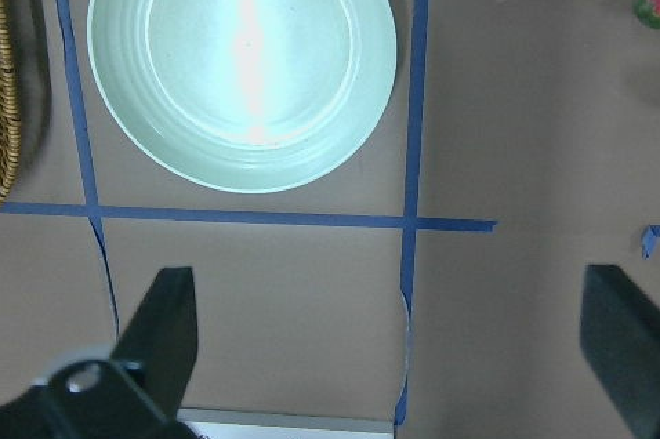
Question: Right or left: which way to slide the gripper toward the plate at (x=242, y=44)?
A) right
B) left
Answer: B) left

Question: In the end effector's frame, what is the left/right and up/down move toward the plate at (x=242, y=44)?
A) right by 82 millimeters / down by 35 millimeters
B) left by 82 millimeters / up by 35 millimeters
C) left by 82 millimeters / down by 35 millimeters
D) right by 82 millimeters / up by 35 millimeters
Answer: B) left by 82 millimeters / up by 35 millimeters

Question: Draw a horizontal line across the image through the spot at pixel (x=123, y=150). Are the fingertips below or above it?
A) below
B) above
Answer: A) below

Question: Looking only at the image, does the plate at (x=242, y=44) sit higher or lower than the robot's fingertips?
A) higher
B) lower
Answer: A) higher

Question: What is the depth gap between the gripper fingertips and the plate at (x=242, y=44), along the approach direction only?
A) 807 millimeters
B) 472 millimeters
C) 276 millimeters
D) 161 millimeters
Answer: C) 276 millimeters

